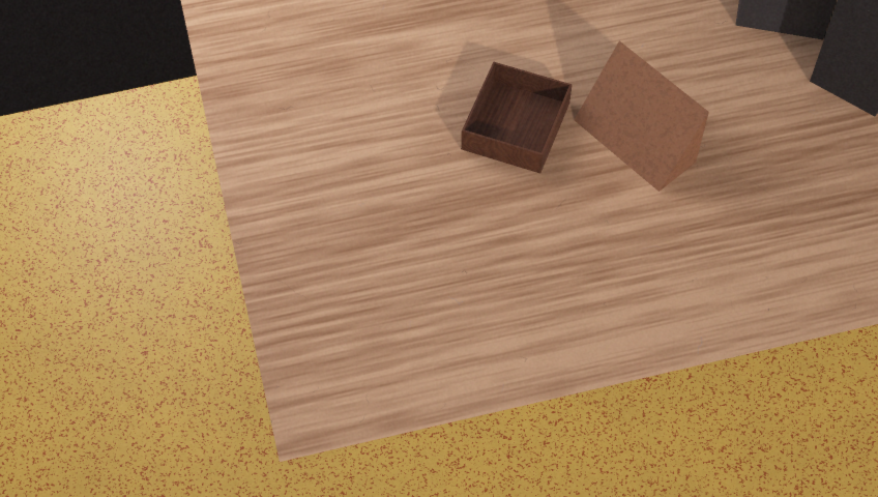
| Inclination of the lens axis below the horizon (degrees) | 57 |
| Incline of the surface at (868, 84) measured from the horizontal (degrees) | 90 |
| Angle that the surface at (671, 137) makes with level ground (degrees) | 57 |
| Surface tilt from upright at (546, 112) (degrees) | 90 |
